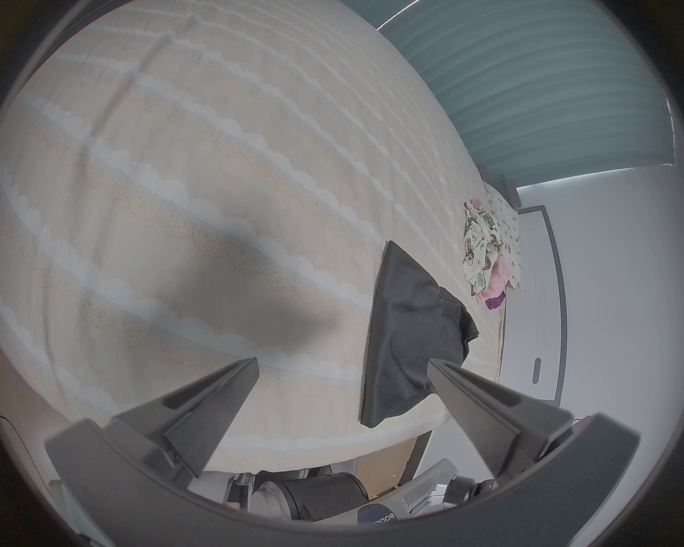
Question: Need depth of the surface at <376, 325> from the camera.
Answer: Approx. 19.3 cm

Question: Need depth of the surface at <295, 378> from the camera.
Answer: Approx. 13.7 cm

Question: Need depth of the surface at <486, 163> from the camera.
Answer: Approx. 122.3 cm

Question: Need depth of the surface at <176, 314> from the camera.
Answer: Approx. 9.1 cm

